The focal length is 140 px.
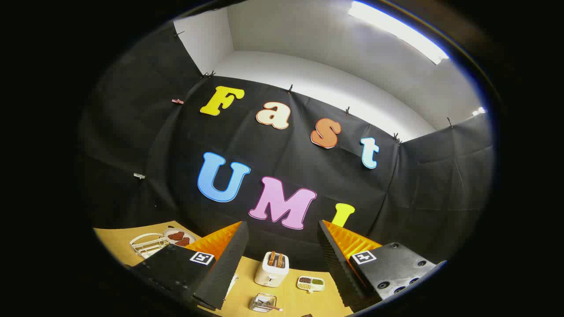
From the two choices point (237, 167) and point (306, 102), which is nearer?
point (237, 167)

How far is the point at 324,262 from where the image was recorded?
770 millimetres

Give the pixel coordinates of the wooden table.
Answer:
(291, 295)

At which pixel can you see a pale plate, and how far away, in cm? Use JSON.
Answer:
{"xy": [179, 238], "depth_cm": 54.2}

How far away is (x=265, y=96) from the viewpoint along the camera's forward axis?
1.01 metres

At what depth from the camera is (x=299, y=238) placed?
797mm

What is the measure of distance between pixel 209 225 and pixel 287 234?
0.51 m

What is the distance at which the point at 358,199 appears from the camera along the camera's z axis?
885mm

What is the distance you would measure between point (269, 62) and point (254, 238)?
1.98 m

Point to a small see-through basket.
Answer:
(261, 300)

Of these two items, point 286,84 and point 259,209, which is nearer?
point 259,209

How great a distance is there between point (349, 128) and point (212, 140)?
3.256 ft

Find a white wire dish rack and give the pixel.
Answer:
(147, 245)

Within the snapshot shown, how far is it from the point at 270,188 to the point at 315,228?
41.5 cm

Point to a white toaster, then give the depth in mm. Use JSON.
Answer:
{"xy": [272, 268], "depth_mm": 463}

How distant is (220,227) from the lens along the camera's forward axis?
0.77 m

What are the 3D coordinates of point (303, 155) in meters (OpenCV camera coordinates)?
(0.114, -0.063, 0.920)

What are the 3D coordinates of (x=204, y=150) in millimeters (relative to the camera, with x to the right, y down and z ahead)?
(-545, -104, 863)

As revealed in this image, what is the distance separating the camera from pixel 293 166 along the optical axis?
0.90m

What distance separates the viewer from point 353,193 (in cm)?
89.1

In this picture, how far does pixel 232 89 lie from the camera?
999mm
